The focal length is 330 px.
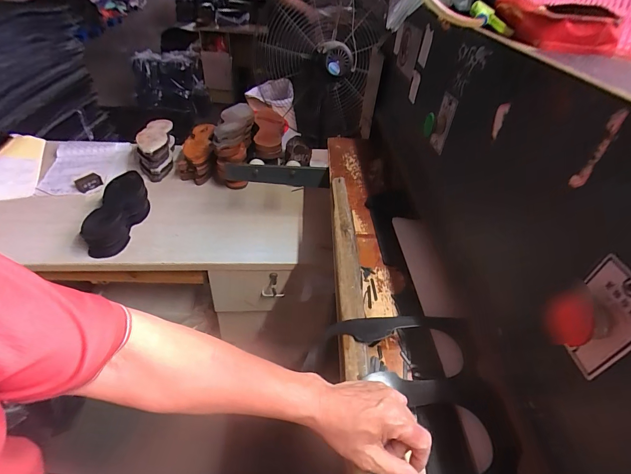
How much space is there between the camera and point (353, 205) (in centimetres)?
75.8

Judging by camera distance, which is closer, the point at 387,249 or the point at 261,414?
the point at 261,414

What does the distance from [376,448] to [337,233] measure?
39.0 cm

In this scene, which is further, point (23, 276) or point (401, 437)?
point (401, 437)

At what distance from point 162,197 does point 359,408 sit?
0.972 m

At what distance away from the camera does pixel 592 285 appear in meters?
0.281

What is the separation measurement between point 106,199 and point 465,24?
0.958m

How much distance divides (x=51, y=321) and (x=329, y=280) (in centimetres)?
68.2

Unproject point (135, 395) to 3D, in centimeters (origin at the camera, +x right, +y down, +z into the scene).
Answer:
(-17.2, 15.1, 31.6)

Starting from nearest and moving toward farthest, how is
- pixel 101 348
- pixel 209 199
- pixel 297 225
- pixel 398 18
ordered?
pixel 101 348, pixel 398 18, pixel 297 225, pixel 209 199

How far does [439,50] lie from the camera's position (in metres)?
0.608

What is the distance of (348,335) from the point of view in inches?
18.75

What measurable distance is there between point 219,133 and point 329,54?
0.604 meters

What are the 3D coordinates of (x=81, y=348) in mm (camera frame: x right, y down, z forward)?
(-193, 92, 273)

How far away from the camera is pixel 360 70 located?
151.9cm

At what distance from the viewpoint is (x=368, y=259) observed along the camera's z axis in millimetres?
637

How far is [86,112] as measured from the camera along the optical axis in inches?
78.44

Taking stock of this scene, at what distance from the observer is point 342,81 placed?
1.482m

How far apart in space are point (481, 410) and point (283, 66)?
6.217ft

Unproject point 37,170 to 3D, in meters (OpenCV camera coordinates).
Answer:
(-0.962, -0.230, 1.143)

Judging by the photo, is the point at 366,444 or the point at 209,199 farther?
the point at 209,199

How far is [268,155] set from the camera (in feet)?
3.574

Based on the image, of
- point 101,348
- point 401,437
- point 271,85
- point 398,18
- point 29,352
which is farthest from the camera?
point 271,85
